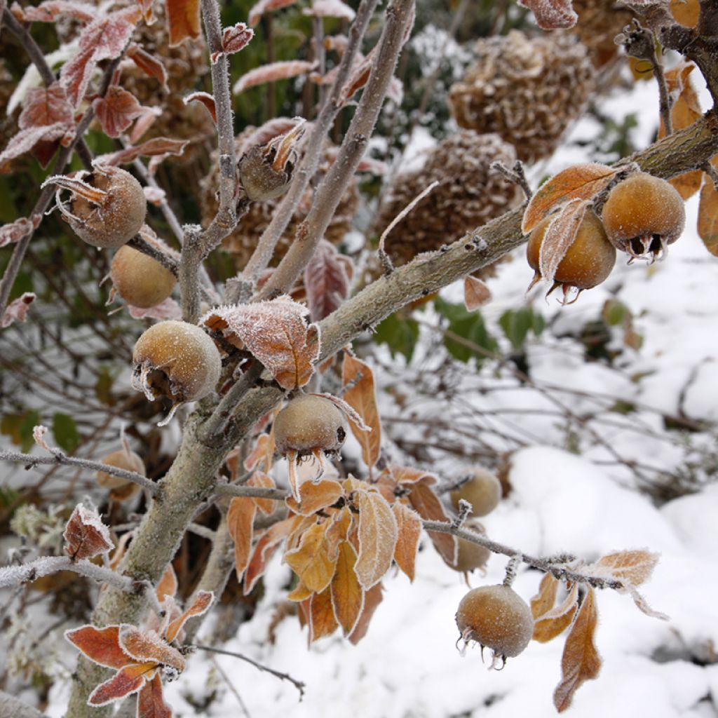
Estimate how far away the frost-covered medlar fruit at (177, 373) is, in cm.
30.3
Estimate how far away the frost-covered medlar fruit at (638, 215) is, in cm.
30.7
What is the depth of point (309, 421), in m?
0.32
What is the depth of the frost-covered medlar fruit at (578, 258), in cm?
32.1
